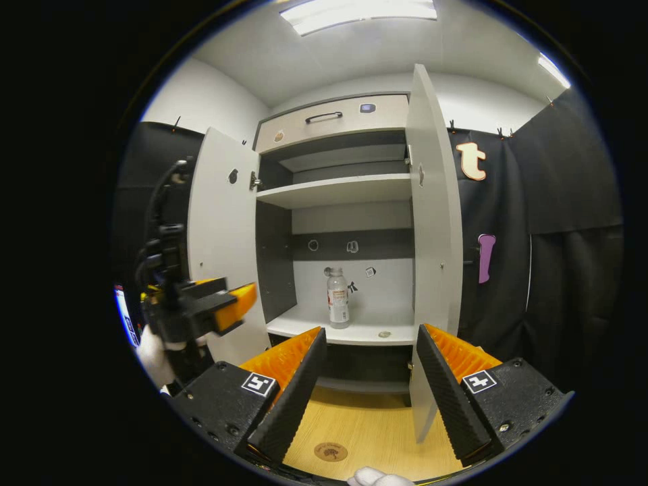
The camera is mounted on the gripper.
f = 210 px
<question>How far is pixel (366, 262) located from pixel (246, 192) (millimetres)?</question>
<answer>493 mm</answer>
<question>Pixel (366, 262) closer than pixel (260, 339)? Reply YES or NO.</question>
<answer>NO</answer>
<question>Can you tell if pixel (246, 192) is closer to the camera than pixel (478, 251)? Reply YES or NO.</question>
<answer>YES</answer>
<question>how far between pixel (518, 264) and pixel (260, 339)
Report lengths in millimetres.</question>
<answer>1287 mm</answer>
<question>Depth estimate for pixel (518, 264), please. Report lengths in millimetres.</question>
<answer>707 mm</answer>
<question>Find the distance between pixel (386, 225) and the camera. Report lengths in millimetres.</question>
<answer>701 mm</answer>
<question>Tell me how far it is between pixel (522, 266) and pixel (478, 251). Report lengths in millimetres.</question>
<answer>339 mm</answer>
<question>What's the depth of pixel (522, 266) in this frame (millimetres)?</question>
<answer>694 mm</answer>
